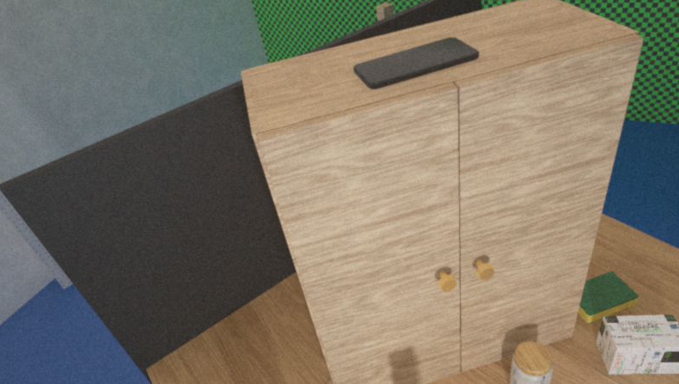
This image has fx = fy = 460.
(1) Do you think the spot at pixel 474,0 or the phone near 414,63 is closer to the camera?
Solution: phone near 414,63
(2) By what amount is the sponge near 605,296 deeper than the spot at pixel 390,359, in inches?
Solution: 5.1
(3) Checking: how far is the spot at pixel 669,316 from my camera right now, in inches?
Solution: 32.5
